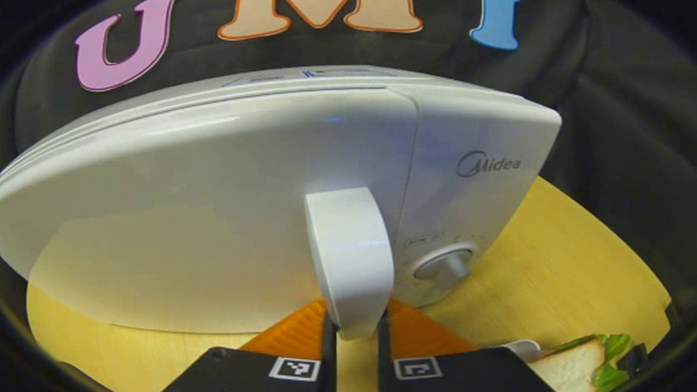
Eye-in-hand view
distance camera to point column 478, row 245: 15.1 cm
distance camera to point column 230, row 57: 35.9 cm
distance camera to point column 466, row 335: 21.0 cm
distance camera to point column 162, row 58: 31.5 cm
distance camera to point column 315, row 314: 11.8 cm
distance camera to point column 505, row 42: 39.9 cm
